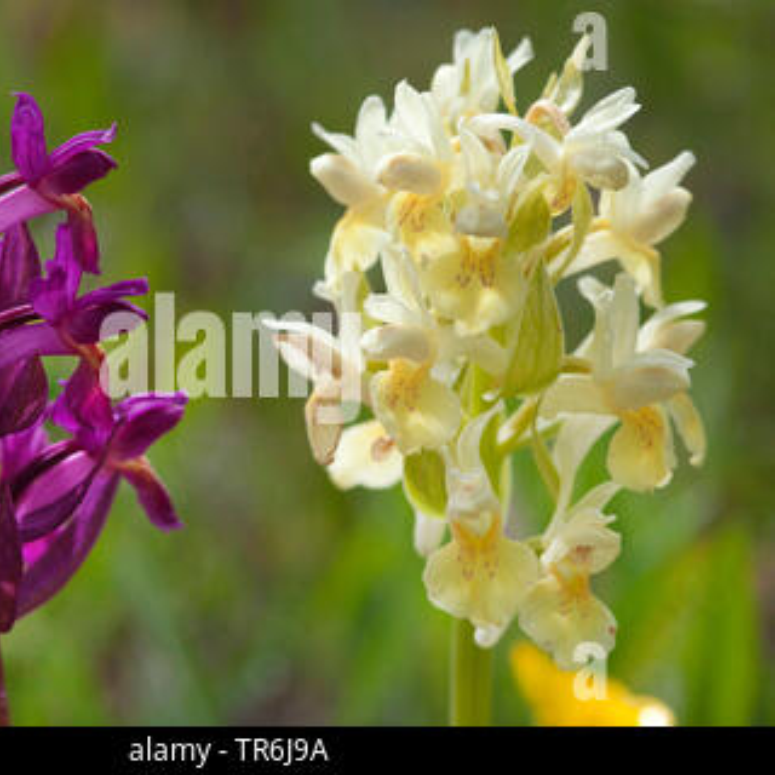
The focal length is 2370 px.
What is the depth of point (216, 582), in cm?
39.3
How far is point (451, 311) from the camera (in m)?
0.268
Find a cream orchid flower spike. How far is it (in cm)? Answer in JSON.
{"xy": [502, 335], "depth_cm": 27.9}
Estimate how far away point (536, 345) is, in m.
0.275
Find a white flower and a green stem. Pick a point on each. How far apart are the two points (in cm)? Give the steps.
White flower: at (572, 558), depth ≈ 27.6 cm
Green stem: at (468, 679), depth ≈ 28.9 cm
Difference in the image plane ≈ 1.9 cm
Depth difference = 28.9 − 27.6 = 1.3 cm
Total distance = √(difference in the image plane² + depth difference²) = √(1.9² + 1.3²) = 2.3 cm
